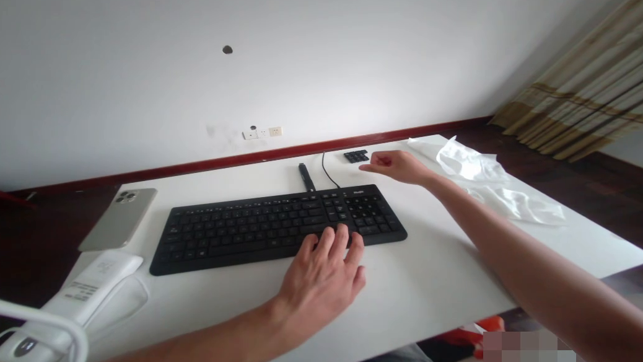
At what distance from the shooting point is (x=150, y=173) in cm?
117.5

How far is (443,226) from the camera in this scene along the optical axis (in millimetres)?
395

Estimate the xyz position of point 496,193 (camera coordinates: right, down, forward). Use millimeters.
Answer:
(359, 29, 450)

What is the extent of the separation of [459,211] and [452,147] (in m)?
0.289

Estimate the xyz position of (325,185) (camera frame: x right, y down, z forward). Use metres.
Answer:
(0.008, 0.011, 0.438)

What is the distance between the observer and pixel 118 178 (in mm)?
1213

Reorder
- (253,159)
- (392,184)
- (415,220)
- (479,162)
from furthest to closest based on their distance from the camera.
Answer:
(253,159) > (479,162) > (392,184) > (415,220)

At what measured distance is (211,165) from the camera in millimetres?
1208

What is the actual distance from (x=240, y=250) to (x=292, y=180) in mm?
208

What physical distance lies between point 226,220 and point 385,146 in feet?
1.563

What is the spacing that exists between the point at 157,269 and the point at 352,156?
490 mm

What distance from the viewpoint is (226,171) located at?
18.03 inches

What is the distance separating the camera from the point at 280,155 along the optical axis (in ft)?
4.611

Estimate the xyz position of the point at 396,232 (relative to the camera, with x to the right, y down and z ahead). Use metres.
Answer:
(0.127, 0.116, 0.370)

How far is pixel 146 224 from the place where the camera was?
36.0cm

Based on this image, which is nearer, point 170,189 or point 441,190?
point 441,190

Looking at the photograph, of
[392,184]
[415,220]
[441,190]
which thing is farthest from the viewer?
[392,184]

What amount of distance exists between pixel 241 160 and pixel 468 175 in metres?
1.232

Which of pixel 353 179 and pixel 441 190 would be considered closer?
pixel 441 190

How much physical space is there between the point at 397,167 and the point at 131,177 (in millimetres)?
1662

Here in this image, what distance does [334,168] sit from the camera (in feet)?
1.577

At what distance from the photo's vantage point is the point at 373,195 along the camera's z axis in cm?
42.1
